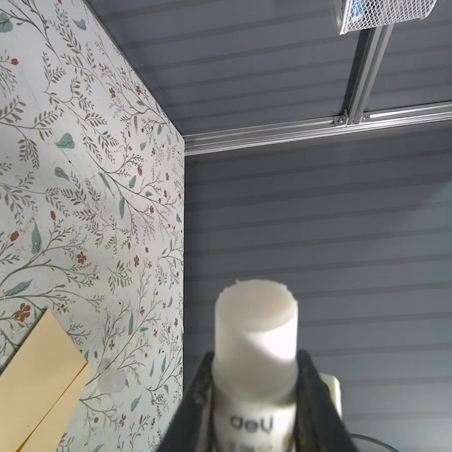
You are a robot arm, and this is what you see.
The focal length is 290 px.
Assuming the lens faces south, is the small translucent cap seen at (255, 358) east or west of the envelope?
west
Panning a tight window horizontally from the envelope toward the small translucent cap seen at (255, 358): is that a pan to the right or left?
right
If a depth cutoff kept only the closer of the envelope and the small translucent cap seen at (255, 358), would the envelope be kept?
no
